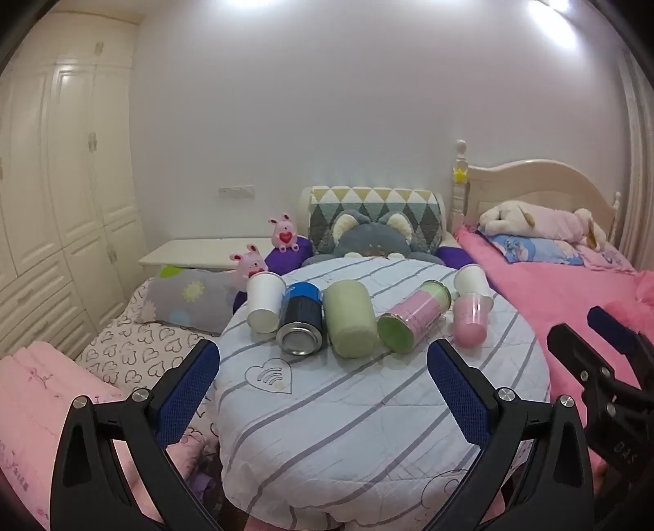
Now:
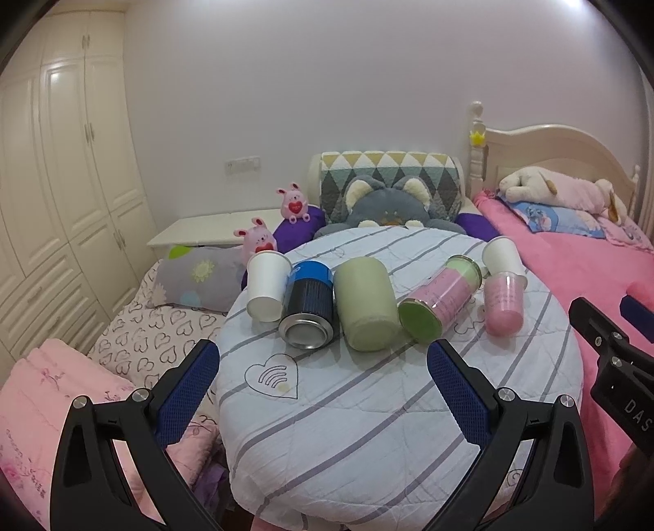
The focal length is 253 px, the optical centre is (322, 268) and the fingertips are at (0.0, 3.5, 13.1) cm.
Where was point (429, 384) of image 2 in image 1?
[404, 384]
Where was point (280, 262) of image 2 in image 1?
[276, 281]
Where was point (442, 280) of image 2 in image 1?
[415, 300]
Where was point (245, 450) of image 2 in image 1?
[244, 438]
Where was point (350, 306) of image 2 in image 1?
[338, 319]
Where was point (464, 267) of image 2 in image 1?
[435, 290]
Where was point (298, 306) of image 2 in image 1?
[293, 318]
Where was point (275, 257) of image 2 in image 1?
[272, 277]
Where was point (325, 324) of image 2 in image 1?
[317, 332]
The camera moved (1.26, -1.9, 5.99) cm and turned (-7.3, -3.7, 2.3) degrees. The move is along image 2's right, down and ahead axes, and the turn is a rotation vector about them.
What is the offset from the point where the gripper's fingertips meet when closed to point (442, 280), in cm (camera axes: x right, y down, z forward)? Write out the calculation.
Match in image 1: (415, 300)
Lens distortion: small
With the camera's turn undone = (415, 300) rotated by (7.3, 3.7, -2.3) degrees = (434, 264)
Shift in y = 264 - 280 = -16 px
Pixels from centre = 264 - 268 = -4 px
Depth = (focal length * move down - pixels from centre * move ahead) / shift = (253 * (-1.9) - (-4) * 5.99) / (-16) = (-480.7 - (-23.96)) / (-16) = -456.74 / (-16) = 28.5 cm
Right of the camera ~ 14.7 cm
Down from the camera ~ 1.6 cm
Offset = (right, down, depth) - fingertips = (14.7, 1.6, 28.5) - (0.0, 3.5, 13.1) = (14.7, -1.9, 15.4) cm
Between the fingers? no
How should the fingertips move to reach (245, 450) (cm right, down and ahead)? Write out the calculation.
Match in image 1: (244, 438)
Lens distortion: too large to triangulate
Depth by eye ~ 19.8 cm
Right of the camera ~ -7.8 cm
Down from the camera ~ 18.5 cm
Offset = (right, down, depth) - fingertips = (-7.8, 18.5, 19.8) - (0.0, 3.5, 13.1) = (-7.8, 15.0, 6.7) cm
Between the fingers? no
